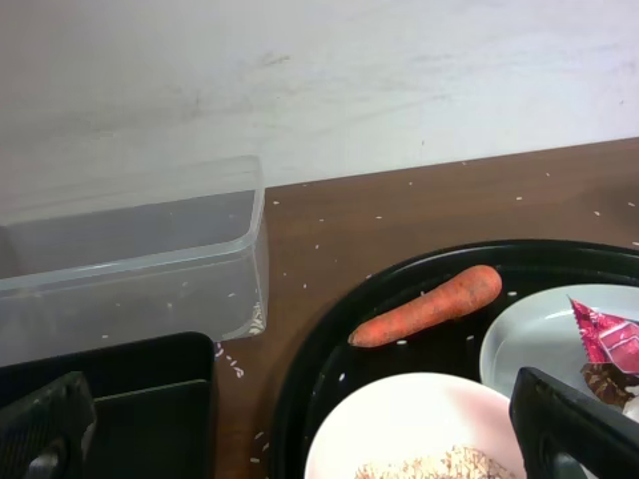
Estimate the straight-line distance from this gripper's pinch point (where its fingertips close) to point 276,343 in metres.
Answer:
0.26

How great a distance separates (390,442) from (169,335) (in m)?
0.17

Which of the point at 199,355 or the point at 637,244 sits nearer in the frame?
the point at 199,355

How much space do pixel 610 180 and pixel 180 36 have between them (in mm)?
544

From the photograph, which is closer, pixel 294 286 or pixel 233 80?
pixel 294 286

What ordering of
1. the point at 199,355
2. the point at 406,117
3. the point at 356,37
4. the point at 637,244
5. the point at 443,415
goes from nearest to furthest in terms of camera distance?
the point at 443,415 < the point at 199,355 < the point at 637,244 < the point at 356,37 < the point at 406,117

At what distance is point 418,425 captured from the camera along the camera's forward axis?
0.780ft

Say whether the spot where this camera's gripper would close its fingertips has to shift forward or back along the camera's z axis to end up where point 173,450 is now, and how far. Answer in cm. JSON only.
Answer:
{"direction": "forward", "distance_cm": 18.0}

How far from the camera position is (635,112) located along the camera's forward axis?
0.59 metres

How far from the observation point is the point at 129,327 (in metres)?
0.34

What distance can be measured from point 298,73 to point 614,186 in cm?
39.6

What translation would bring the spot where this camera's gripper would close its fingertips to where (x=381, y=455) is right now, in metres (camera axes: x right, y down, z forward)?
(0.038, 0.085, 0.141)

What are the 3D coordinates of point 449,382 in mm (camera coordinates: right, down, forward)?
(71, 78, 238)

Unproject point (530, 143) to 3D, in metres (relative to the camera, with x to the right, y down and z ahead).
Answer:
(0.295, -0.135, 0.612)

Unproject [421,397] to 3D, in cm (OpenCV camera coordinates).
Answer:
(5.6, 8.7, 23.9)

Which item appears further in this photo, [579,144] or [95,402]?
[579,144]

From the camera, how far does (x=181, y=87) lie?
559mm

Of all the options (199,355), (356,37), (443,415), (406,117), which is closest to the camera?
(443,415)

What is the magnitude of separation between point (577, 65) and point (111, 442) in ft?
2.15

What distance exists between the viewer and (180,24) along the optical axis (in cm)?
52.1

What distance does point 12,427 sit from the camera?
69 mm

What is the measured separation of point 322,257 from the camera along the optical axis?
0.45 metres

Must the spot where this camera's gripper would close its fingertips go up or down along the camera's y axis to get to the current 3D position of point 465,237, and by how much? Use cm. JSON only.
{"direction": "up", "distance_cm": 3.6}

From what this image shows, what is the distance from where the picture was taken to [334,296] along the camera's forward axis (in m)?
0.40

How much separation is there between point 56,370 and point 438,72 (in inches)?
20.83

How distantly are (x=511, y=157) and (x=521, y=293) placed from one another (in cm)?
30.6

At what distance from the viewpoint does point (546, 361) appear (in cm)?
29.2
